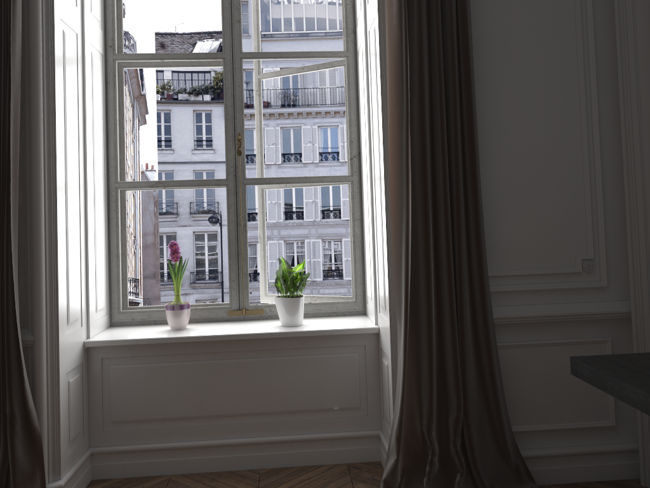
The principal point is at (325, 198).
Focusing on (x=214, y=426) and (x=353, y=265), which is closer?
(x=214, y=426)

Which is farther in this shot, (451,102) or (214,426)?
(214,426)

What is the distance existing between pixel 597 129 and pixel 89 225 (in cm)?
256

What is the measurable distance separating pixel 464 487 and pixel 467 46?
1.90m

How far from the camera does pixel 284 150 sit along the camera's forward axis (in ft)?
20.2

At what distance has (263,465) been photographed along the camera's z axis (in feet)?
9.33

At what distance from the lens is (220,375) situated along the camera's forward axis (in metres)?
2.87

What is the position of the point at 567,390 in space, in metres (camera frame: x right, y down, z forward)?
(1.13, 0.90, 2.63)

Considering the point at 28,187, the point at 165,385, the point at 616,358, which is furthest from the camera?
the point at 165,385

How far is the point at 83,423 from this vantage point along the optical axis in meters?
2.75

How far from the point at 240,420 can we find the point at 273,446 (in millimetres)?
213

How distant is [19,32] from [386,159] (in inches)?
66.8

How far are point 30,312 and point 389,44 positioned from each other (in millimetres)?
1987

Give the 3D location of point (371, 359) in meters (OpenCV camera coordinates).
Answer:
(0.24, 0.84, 2.93)

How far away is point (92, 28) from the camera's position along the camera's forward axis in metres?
3.01

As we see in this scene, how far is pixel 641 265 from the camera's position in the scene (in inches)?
99.6

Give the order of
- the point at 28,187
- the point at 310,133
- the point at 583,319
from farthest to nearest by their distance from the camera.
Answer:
1. the point at 310,133
2. the point at 583,319
3. the point at 28,187

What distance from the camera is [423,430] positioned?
95.2 inches

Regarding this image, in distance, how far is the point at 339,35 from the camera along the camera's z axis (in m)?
6.20

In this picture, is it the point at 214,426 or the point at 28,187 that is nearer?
the point at 28,187

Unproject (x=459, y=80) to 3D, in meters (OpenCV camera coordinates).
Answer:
(0.62, -0.54, 2.58)

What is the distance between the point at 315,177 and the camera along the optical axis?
3.26m

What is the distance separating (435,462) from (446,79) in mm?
1678
